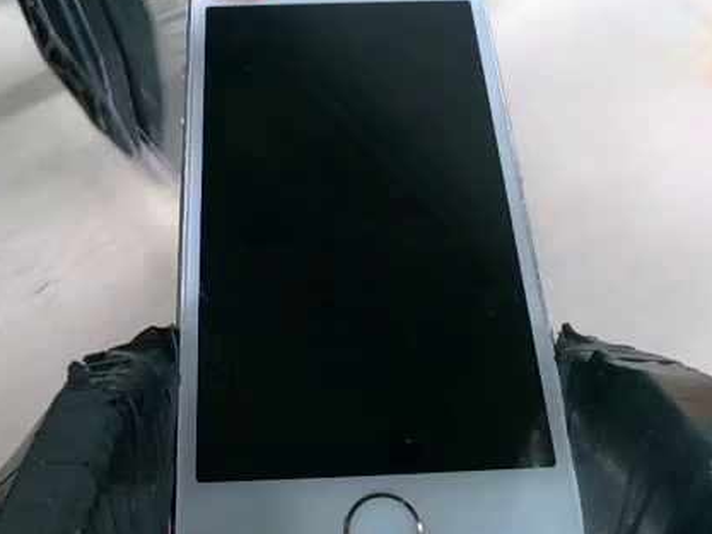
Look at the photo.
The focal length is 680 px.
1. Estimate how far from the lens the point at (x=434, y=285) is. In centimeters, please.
It's 10.2 cm away.
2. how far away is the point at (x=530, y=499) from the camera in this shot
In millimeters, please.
Estimated at 89 mm.
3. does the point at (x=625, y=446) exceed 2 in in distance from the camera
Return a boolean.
True
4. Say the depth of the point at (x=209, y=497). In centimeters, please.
I'd say 8.6 cm.
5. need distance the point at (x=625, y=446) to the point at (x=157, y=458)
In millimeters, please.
roughly 56 mm
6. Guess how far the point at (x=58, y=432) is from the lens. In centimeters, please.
Approximately 6.4 cm.
